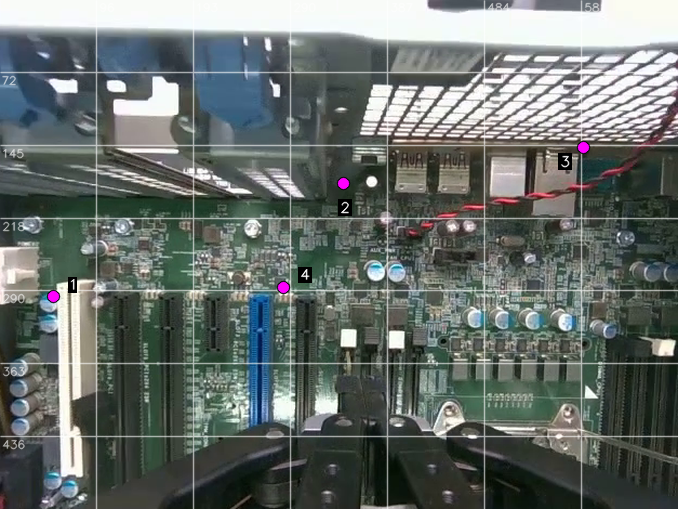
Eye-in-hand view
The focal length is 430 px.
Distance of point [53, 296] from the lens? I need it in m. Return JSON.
{"estimate_m": 0.19}
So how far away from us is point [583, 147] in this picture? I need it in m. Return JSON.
{"estimate_m": 0.16}
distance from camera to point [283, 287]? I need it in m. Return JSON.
{"estimate_m": 0.19}
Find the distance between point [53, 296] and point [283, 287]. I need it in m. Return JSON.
{"estimate_m": 0.10}
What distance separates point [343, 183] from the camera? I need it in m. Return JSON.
{"estimate_m": 0.19}
